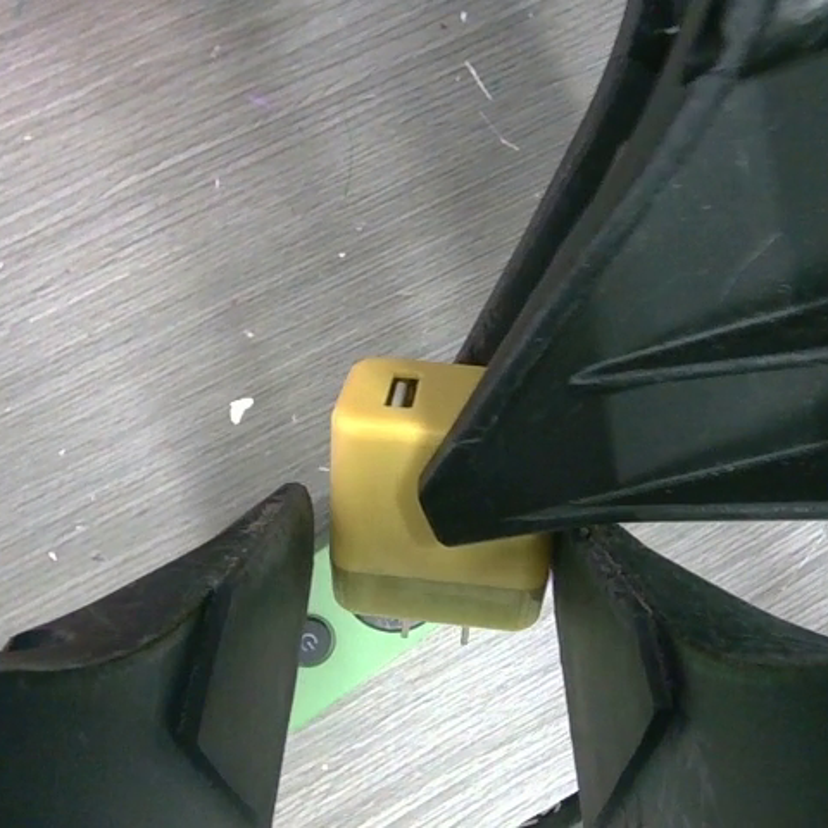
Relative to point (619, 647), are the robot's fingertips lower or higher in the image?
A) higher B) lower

A)

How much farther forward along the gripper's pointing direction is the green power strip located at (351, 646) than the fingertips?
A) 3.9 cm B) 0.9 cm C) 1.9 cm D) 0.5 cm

C)

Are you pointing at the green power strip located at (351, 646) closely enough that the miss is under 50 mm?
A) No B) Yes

A)

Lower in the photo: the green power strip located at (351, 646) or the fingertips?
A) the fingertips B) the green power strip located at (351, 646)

B)

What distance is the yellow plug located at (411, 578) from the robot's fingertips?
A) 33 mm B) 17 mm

B)

